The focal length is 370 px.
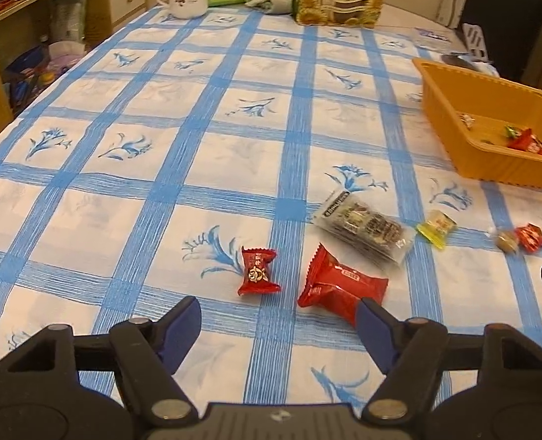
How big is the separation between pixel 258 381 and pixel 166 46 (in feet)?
1.845

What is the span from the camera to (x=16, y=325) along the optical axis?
0.776 feet

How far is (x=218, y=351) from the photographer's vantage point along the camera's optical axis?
9.78 inches

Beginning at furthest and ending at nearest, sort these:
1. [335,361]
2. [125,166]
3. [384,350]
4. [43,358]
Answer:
1. [125,166]
2. [335,361]
3. [384,350]
4. [43,358]

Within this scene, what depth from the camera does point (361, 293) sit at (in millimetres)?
259

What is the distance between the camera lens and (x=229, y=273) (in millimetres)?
293

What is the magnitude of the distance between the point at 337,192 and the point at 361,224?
0.042 m

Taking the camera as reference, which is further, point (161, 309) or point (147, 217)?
point (147, 217)

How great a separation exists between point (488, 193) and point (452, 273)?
0.146 m

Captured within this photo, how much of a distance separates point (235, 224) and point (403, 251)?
149 millimetres

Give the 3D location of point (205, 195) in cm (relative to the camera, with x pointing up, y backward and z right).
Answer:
(2.3, -34.5, -6.2)

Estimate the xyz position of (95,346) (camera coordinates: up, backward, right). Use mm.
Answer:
(-34, -86, -47)

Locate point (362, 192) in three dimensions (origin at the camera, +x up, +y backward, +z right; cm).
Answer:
(2.8, -36.7, 9.3)

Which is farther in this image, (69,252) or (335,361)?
(69,252)

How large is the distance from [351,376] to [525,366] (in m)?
0.188

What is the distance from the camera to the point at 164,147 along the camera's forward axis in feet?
1.275

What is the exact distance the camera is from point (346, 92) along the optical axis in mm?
505

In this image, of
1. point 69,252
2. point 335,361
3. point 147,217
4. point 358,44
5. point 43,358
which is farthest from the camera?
point 358,44

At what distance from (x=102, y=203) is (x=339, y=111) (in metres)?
0.315

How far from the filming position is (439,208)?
1.190 feet

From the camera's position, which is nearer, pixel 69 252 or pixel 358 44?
pixel 69 252

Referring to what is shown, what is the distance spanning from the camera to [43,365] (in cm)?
7.6

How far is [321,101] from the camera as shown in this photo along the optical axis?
0.480m
